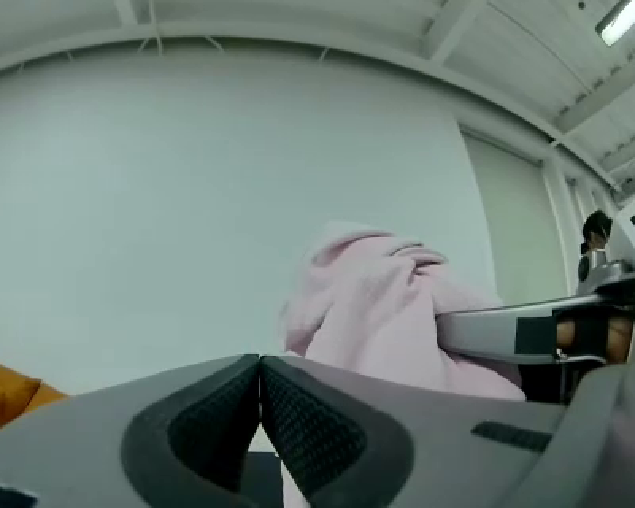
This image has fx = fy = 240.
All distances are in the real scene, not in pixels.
Now find how far the spot at (273,330) is from the spot at (408,165). Answer: About 0.994 meters apart.
Give me the range from the camera to the spot at (297,115). Answer: Somewhere near 1.041 meters.
What's the camera's distance to the spot at (273,330)? Answer: I'd say 0.830 meters.
Depth of the spot at (410,57) from the viewer? Answer: That's 1.169 meters.
Estimate the distance from the camera to the spot at (294,107). Answer: It's about 1.047 meters away.
Between the spot at (189,91) and the spot at (410,57), what's the distance? Answer: Somewhere around 1.263 meters.
Can you tell if the spot at (167,343) is closer to the camera than the spot at (189,91)? (yes/no) Answer: yes
